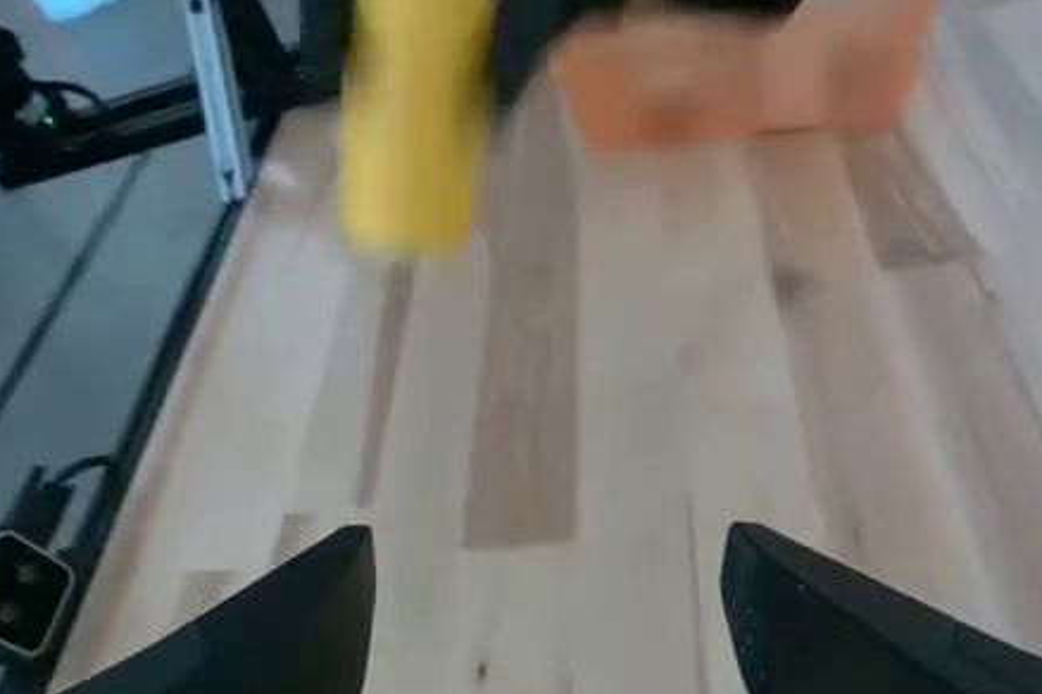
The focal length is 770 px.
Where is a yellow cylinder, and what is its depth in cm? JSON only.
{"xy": [415, 74], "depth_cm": 15.0}
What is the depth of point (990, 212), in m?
0.328
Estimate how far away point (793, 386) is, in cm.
30.6
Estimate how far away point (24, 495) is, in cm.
34.9
